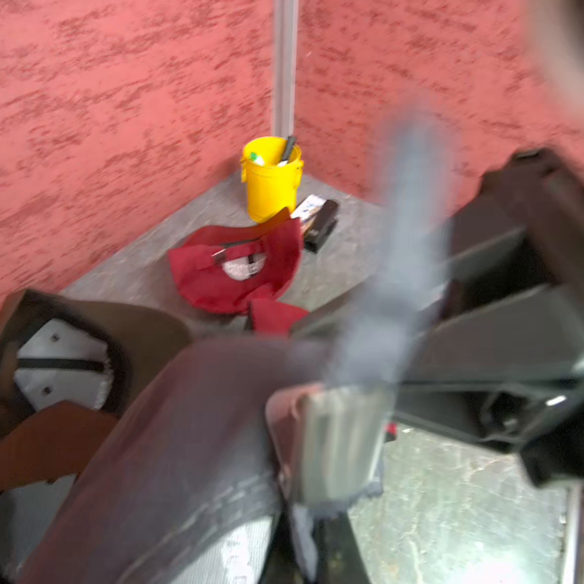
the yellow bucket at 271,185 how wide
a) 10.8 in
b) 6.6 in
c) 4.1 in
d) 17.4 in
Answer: c
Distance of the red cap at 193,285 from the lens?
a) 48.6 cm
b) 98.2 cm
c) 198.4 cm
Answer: a
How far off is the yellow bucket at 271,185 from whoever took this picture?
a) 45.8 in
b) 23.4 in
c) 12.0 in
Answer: b
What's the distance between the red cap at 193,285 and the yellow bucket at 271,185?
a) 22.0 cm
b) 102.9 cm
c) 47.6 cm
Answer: a
